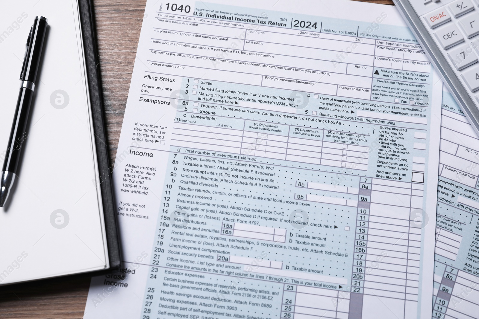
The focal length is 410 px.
(1) From the image, estimate how long the pen clip really is. I need it in centimeters.
Solution: 4.0 cm
(2) How far off is the pen clip from whoever took this picture in centimeters?
Solution: 30.2 cm
